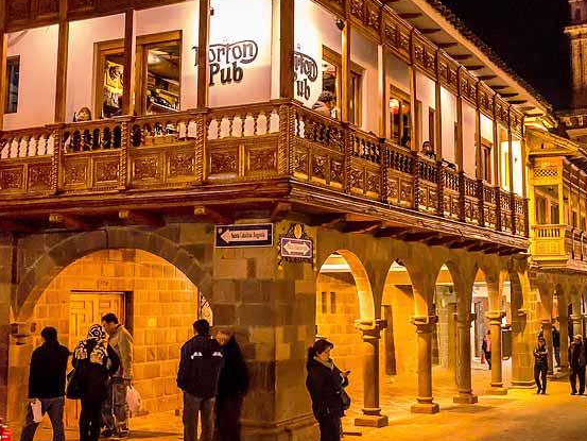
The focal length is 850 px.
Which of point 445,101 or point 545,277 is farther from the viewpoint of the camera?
point 545,277

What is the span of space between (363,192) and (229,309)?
288 centimetres

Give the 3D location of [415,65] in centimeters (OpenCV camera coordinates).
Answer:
(240, -305, 1651)

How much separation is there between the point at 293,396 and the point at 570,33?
55.6 metres

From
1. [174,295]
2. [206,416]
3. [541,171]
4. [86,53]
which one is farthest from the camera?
[541,171]

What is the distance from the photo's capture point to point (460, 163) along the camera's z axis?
18.4 metres

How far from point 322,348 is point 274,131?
3332mm

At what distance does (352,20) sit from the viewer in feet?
47.1

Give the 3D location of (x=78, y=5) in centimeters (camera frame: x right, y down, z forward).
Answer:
(-353, -353, 1429)

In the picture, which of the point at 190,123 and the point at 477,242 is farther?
the point at 477,242

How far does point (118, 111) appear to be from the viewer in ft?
48.7

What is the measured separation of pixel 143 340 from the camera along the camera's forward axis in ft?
55.9

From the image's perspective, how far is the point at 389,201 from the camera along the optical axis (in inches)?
574

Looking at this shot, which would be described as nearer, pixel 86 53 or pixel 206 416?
pixel 206 416

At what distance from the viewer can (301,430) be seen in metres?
13.0

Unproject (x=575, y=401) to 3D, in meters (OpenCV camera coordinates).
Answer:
(6.76, 4.34, 19.90)

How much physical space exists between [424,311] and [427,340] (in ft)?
1.93

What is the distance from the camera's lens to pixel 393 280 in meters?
25.9

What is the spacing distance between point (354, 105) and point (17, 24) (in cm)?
595

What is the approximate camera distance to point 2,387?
14979 mm

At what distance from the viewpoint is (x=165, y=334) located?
17616 mm

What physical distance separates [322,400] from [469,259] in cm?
1016

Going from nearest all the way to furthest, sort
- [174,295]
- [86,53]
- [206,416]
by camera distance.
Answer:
[206,416], [86,53], [174,295]
